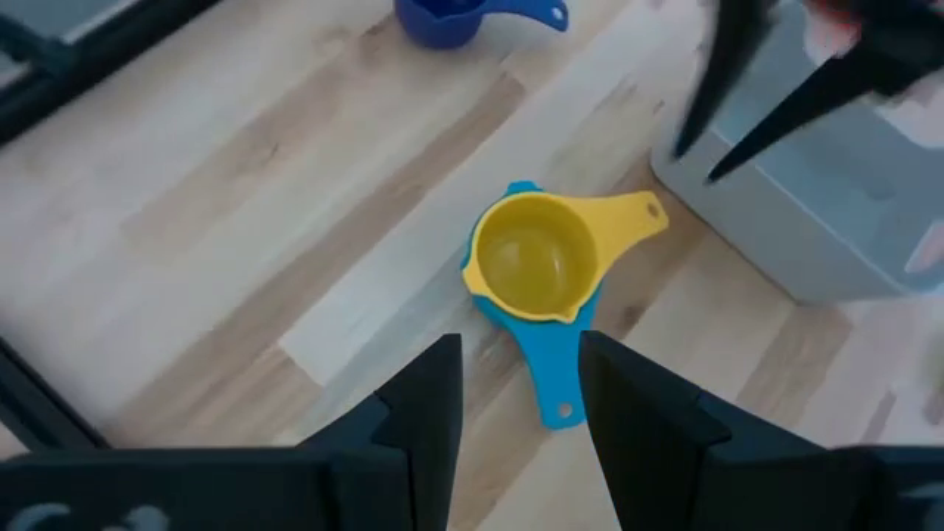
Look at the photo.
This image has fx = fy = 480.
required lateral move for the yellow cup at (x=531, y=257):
Right
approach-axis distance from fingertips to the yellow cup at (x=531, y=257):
22 centimetres
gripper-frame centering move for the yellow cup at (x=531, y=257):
Right 3 centimetres; down 5 centimetres
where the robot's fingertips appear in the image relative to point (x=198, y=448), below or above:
Above
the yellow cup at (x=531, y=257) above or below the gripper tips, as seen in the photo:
Above
